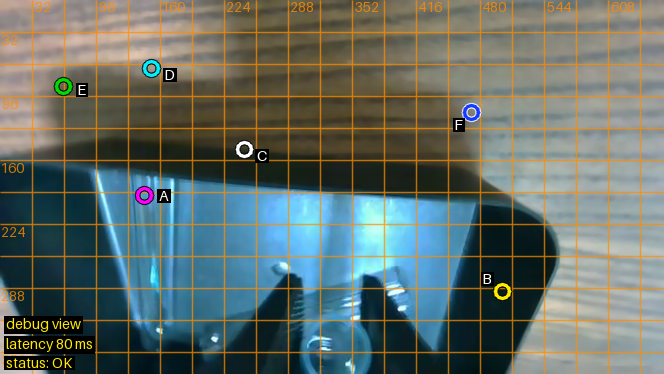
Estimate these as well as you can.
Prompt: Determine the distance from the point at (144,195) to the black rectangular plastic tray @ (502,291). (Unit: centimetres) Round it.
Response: ~15 cm

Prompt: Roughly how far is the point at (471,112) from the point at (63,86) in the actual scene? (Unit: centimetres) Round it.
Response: ~16 cm

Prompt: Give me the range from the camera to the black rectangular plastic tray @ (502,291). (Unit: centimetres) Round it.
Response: ~12 cm

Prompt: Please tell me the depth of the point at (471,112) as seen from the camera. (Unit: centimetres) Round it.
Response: ~12 cm

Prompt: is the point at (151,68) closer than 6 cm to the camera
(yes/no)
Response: no

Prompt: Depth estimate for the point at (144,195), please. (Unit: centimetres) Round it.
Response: ~15 cm

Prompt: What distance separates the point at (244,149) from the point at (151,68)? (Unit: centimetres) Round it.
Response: ~4 cm

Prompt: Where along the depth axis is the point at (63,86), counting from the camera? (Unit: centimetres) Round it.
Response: ~13 cm

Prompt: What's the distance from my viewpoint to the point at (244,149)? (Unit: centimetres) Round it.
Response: ~14 cm

